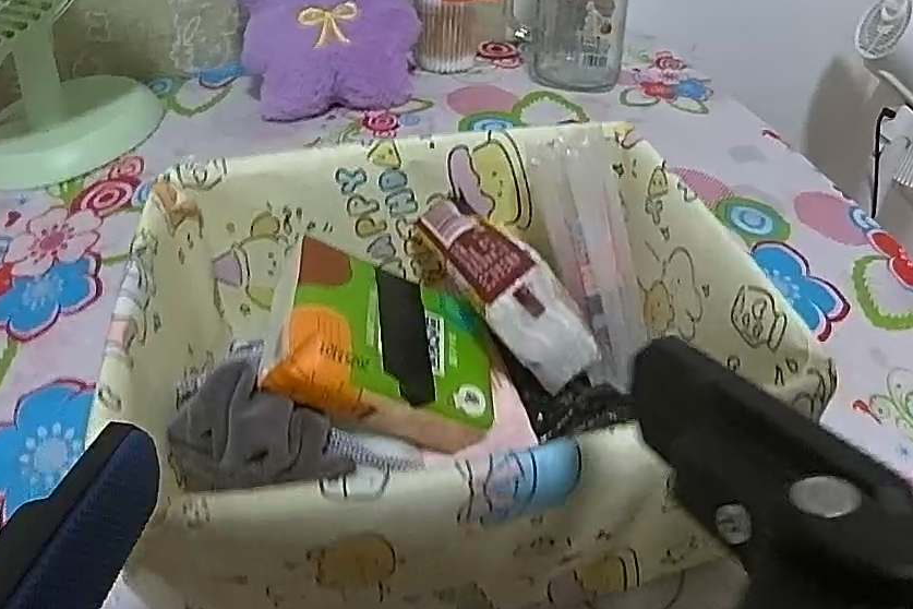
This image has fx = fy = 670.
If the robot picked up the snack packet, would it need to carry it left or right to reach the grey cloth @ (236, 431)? left
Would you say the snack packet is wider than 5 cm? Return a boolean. false
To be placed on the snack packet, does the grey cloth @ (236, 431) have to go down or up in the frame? up
